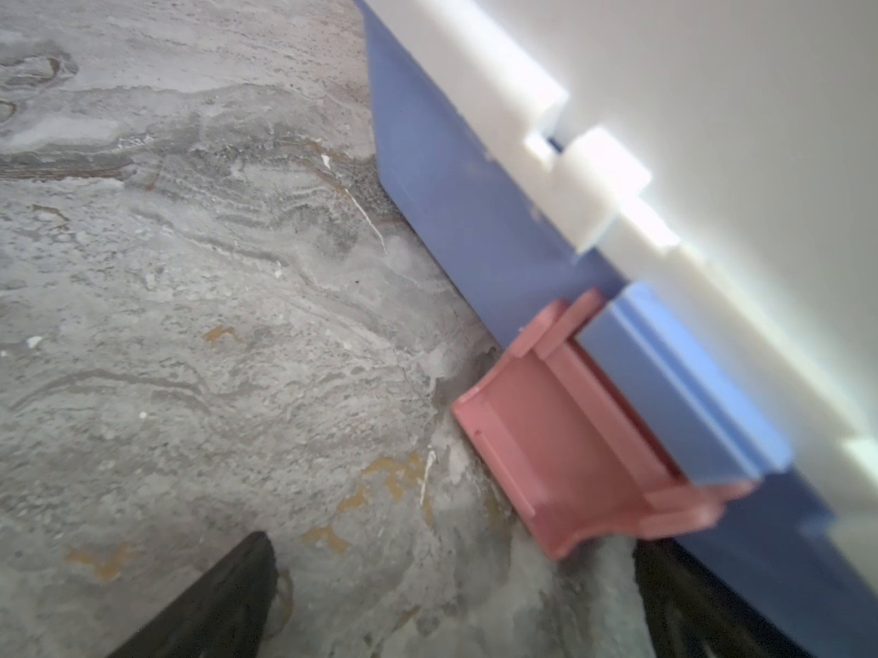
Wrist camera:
sideways offset the pink latch at (590, 478) vs gripper
A: left by 34 mm
B: right by 34 mm
-> B
To point my fingers straight at the pink latch at (590, 478), up or down in my image?
A: down
B: up
-> B
How far does the pink latch at (590, 478) lie from the point of view of this shot?
A: 90 mm
B: 182 mm
C: 128 mm
D: 63 mm
-> A
